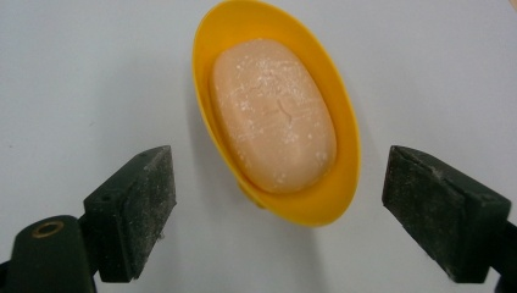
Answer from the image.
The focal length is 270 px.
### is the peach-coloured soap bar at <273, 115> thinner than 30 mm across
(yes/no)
No

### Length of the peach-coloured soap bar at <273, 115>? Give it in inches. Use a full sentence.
The estimated length of the peach-coloured soap bar at <273, 115> is 3.4 in.

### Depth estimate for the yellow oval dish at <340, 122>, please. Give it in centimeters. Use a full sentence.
The camera sees the yellow oval dish at <340, 122> at a depth of 14.5 cm.

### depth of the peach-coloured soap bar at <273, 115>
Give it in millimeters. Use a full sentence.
The peach-coloured soap bar at <273, 115> lies at roughly 132 mm from the camera.

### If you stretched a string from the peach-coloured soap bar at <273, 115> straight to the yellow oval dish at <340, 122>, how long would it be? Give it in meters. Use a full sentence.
From the peach-coloured soap bar at <273, 115> to the yellow oval dish at <340, 122> it is 0.040 m.

